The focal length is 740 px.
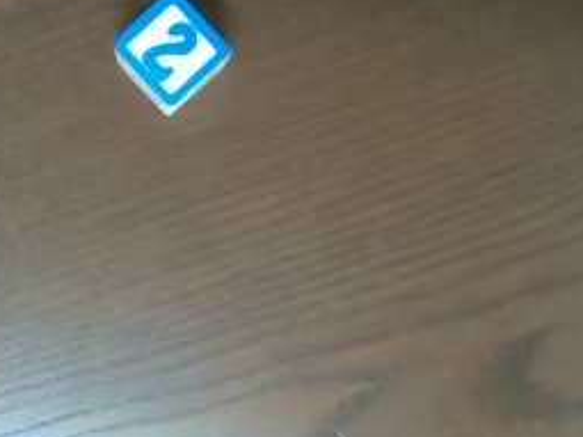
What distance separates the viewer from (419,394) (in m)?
0.308

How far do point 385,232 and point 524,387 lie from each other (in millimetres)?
91

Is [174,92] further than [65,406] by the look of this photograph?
No

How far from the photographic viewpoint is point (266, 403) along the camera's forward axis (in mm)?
296

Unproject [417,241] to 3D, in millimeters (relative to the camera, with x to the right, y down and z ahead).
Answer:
(51, 10, 305)

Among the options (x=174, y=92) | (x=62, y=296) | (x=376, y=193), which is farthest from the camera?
(x=376, y=193)

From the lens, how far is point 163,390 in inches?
11.36

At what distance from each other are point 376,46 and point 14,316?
0.575 ft

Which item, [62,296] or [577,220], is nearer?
[62,296]

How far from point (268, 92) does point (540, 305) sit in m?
0.144

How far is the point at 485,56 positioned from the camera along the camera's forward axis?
0.308 m

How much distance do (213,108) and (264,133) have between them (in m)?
0.022

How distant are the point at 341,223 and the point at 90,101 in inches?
4.25

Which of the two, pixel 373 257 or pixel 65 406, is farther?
pixel 373 257

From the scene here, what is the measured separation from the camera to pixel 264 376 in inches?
11.64

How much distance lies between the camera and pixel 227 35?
0.948 feet

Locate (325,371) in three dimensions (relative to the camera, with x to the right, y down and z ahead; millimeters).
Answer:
(14, 63, 300)

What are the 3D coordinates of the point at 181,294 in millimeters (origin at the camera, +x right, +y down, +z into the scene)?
(-43, 30, 289)

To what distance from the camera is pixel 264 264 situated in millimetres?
294

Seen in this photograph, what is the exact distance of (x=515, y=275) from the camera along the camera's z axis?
31.3 cm

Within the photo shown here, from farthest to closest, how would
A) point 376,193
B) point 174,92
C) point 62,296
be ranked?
point 376,193 → point 62,296 → point 174,92

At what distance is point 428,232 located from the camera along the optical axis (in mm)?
306

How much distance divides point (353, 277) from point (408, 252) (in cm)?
2.5
